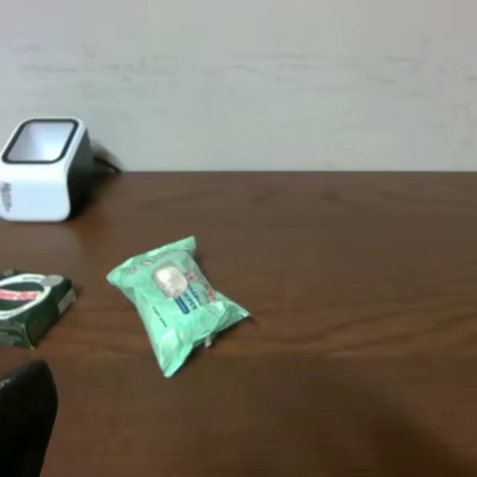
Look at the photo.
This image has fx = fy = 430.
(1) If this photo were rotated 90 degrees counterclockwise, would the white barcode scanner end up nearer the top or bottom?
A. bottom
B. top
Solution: A. bottom
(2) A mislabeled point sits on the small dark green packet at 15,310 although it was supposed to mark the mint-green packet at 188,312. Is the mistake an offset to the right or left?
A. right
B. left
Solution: B. left
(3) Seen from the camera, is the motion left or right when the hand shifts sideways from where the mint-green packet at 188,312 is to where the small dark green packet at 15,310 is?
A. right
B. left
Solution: B. left
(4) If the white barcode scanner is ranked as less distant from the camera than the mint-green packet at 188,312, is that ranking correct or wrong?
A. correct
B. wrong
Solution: B. wrong
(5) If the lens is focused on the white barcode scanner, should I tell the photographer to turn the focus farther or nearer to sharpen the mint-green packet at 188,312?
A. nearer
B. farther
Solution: A. nearer
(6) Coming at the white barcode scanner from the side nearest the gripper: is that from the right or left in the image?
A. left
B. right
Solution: B. right
